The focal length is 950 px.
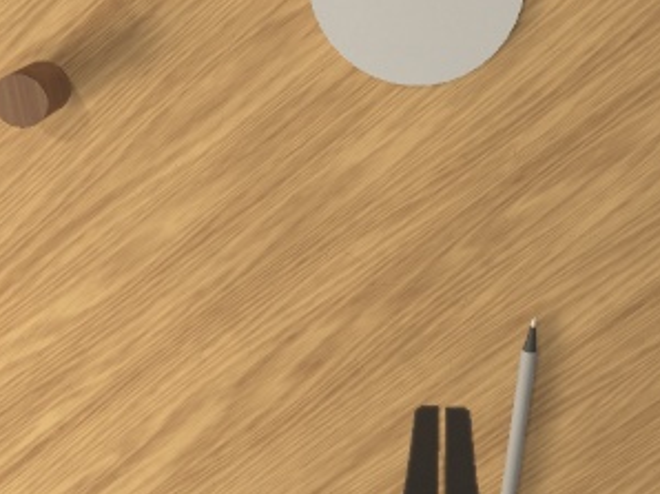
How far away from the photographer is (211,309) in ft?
1.47

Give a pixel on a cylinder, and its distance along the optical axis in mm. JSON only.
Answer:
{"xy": [32, 94], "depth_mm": 390}

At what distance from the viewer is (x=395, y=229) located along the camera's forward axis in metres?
0.42

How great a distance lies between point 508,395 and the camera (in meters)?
0.45

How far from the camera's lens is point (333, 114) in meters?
0.41

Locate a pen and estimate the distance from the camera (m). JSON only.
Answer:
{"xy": [519, 424], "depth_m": 0.446}

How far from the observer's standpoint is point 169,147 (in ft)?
1.38

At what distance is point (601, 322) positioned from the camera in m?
0.43

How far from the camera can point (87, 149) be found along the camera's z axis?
42.4 cm

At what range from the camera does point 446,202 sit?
415 millimetres
